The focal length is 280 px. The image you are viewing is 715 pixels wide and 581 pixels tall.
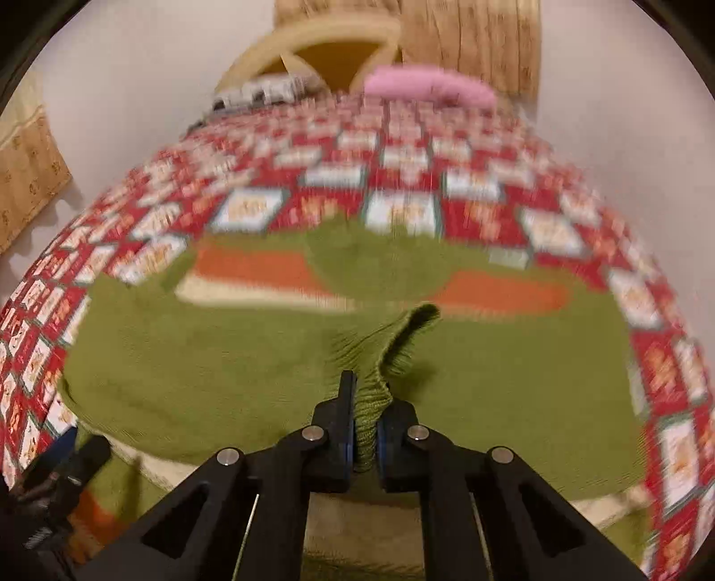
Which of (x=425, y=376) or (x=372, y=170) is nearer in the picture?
(x=425, y=376)

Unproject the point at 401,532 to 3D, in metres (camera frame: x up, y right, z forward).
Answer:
(-0.101, 0.019, 0.092)

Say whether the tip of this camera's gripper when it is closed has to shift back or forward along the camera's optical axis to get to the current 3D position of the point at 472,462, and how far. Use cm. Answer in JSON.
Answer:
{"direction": "back", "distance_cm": 6.2}

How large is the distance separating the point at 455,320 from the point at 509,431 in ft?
0.27

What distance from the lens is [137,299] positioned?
19.2cm

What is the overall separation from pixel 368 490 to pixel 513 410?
0.09 m

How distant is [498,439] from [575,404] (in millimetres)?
62

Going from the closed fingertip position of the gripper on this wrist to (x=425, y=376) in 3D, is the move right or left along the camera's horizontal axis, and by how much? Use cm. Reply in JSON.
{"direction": "right", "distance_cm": 3.6}

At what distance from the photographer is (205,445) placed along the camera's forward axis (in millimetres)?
117

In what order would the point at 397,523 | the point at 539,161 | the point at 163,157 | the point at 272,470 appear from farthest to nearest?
the point at 163,157 → the point at 539,161 → the point at 397,523 → the point at 272,470

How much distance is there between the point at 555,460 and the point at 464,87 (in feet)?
3.81

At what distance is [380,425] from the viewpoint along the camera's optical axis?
87mm

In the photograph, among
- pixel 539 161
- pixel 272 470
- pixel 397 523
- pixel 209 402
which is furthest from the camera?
pixel 539 161

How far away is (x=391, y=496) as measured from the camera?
103mm

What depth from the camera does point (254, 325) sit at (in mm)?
174

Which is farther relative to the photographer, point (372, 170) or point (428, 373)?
point (372, 170)

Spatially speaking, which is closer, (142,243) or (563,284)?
(563,284)

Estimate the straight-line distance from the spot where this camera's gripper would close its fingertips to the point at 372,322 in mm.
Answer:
53

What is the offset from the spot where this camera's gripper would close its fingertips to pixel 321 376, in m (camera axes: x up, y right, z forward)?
(-0.002, -0.023, 0.019)

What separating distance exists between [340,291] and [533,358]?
0.462 ft

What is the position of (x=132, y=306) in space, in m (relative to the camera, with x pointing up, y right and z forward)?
(0.001, -0.206, 0.186)

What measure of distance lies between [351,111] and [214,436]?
87.1cm

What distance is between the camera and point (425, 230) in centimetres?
24.6

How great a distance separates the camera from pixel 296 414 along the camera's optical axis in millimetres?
132

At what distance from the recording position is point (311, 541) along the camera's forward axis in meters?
0.09

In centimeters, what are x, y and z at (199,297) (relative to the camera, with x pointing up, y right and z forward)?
(0.8, -12.7, 19.2)

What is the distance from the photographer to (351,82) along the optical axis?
113.2cm
